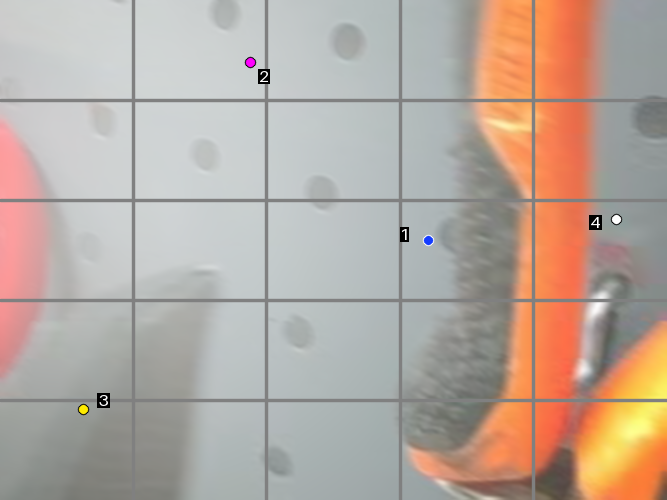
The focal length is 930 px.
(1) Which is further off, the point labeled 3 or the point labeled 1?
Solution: point labeled 1
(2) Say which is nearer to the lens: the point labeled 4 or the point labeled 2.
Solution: point labeled 4
